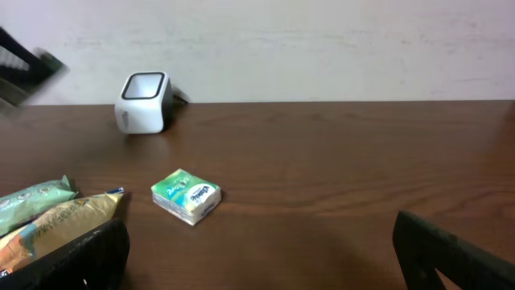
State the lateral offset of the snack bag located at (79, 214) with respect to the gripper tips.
left: 0.19 meters
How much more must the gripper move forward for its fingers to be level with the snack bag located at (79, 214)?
~0.15 meters
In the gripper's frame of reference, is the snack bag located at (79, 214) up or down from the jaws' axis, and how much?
down: 0.12 meters
